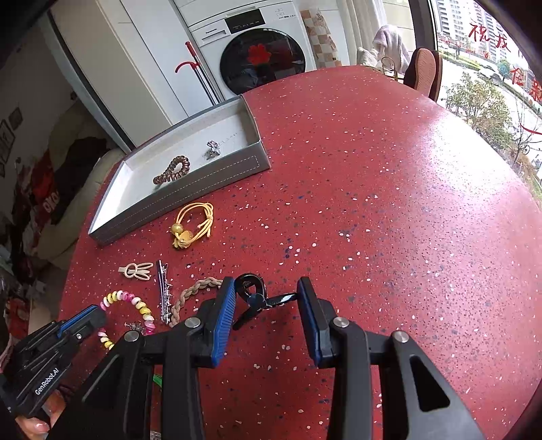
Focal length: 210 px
Along the viewing direction, how far away is the spot at (x=300, y=178)? The depth is 201 millimeters.
Along the viewing direction, how far away is the red speckled round table @ (x=390, y=220)? The depth is 146 millimeters.
Along the viewing direction, how far away is the silver clip @ (x=163, y=291)? The depth is 168 millimeters.
Along the viewing direction, how far away is the spot at (x=285, y=366)? The depth is 114 millimeters.
Along the viewing direction, how far away is the spot at (x=217, y=374)? The depth is 123 millimeters.
Along the viewing direction, how far away is the spot at (x=285, y=148)? The depth is 237 millimeters.
Is the spot at (x=321, y=347) less than 30 millimeters out from the lens? Answer yes or no. No.
Work out how far the spot at (x=105, y=144) is from the camera's viewpoint. It's about 1006 millimeters away.
